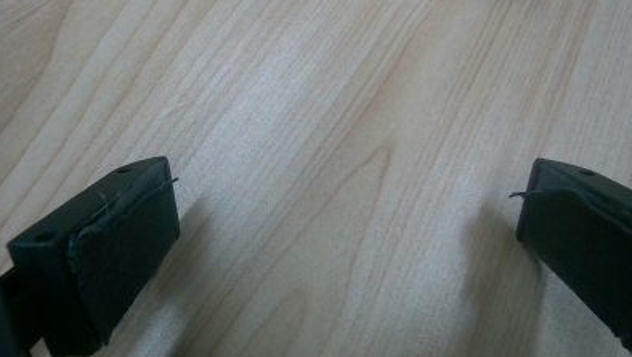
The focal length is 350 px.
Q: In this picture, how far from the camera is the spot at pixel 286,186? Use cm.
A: About 10.1 cm.
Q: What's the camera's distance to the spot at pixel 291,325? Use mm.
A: About 88 mm.
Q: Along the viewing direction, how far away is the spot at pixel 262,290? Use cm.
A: About 9.1 cm.
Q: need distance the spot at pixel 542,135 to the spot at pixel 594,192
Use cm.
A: About 5.0 cm.
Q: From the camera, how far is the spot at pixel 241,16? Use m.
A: About 0.126 m.
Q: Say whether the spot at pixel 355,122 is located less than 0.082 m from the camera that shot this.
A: No.
